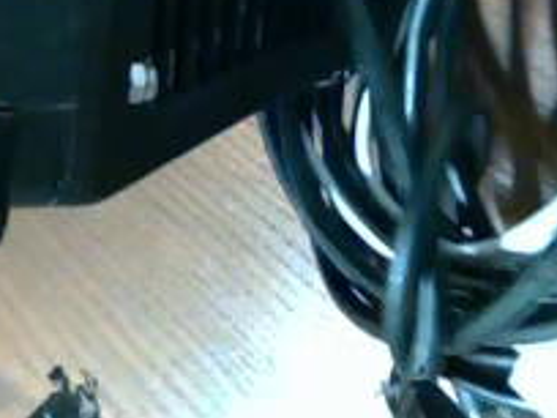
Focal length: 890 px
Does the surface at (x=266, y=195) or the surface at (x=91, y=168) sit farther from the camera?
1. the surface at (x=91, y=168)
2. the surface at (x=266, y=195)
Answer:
2. the surface at (x=266, y=195)
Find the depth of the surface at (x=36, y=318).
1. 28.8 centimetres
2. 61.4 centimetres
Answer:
1. 28.8 centimetres
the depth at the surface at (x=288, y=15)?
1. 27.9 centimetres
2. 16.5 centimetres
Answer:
2. 16.5 centimetres
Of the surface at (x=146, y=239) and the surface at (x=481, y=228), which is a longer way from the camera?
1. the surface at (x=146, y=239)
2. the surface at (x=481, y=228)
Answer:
1. the surface at (x=146, y=239)
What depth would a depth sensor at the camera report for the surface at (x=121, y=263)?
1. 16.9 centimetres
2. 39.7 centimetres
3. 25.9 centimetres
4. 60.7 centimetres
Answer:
3. 25.9 centimetres
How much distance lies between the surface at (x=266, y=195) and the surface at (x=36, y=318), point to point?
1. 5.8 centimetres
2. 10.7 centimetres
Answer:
2. 10.7 centimetres
